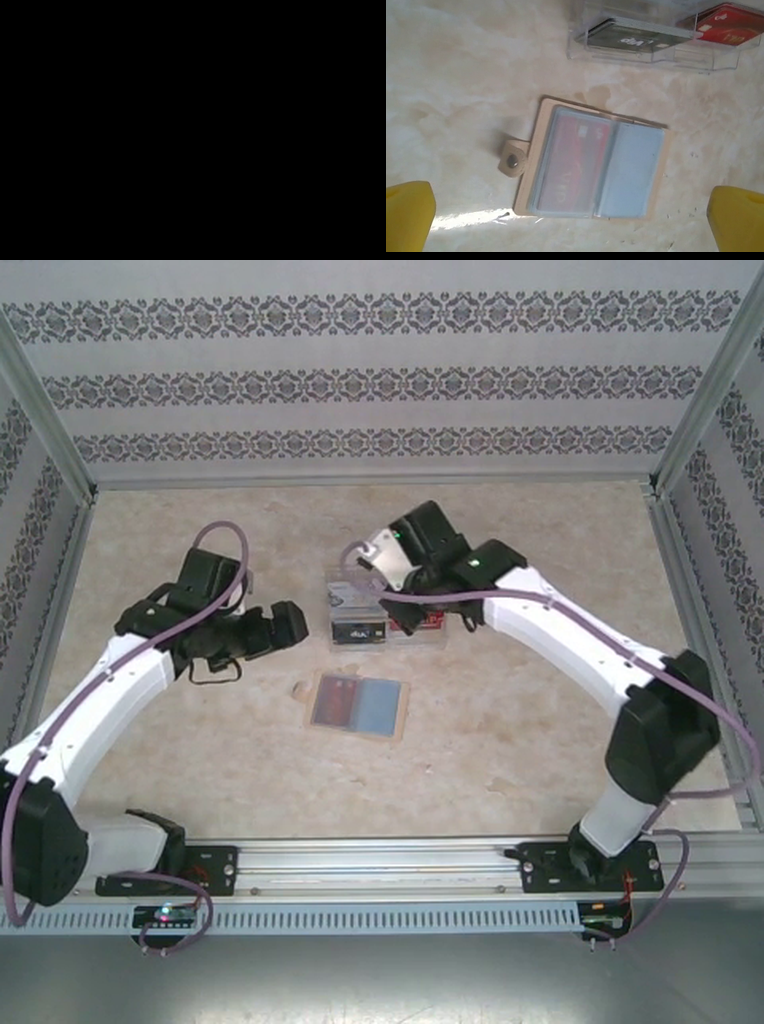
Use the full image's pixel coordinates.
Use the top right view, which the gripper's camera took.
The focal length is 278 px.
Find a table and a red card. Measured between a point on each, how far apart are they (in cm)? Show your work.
Table: at (433, 52), depth ≈ 20.1 cm
Red card: at (574, 165), depth ≈ 25.2 cm
Gap in the image plane ≈ 14.0 cm
Depth gap = 25.2 − 20.1 = 5.1 cm
Total distance = √(gap in the image plane² + depth gap²) = √(14.0² + 5.1²) = 14.9 cm
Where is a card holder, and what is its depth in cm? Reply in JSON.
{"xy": [591, 168], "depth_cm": 26.0}
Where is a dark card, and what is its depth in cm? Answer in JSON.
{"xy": [630, 37], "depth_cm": 23.0}
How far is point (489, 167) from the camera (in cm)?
22.6
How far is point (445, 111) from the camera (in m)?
0.21
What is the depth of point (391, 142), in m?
0.19
